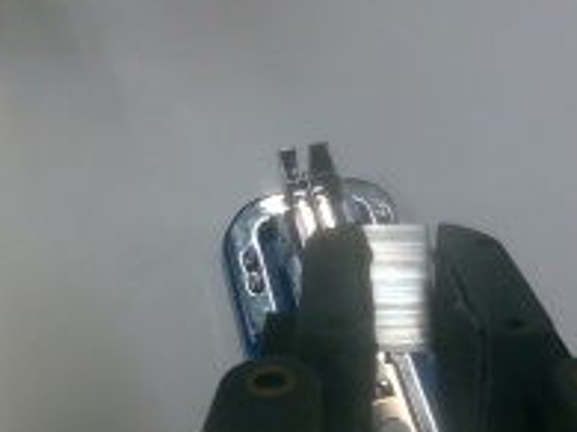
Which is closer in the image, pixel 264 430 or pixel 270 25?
pixel 264 430

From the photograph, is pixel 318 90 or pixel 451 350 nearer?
pixel 451 350

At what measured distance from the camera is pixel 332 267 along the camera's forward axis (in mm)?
87

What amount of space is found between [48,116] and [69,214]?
50mm

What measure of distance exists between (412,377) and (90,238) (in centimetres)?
12.2

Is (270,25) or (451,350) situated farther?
(270,25)

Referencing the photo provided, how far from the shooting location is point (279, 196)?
20.2 cm

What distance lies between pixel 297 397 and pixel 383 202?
0.451 ft

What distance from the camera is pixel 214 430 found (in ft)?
0.204

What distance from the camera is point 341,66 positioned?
26.2cm

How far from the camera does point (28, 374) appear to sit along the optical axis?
0.634 ft

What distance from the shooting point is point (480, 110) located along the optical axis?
0.243 m

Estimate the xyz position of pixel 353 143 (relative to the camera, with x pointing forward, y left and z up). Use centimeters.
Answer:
(23.7, -2.4, 2.7)

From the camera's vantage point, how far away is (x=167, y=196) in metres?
0.228

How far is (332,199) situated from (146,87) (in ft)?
0.383

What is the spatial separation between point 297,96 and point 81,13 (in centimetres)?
10.9

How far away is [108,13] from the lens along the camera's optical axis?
0.290 metres

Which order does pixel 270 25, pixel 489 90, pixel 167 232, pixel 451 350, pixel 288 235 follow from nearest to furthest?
pixel 451 350 < pixel 288 235 < pixel 167 232 < pixel 489 90 < pixel 270 25

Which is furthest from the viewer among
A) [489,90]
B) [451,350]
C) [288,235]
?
[489,90]

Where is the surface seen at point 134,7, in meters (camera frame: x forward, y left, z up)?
(0.292, 0.067, 0.092)

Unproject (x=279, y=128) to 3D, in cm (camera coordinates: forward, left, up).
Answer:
(24.4, 0.3, 3.3)

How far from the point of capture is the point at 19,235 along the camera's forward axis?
223 mm
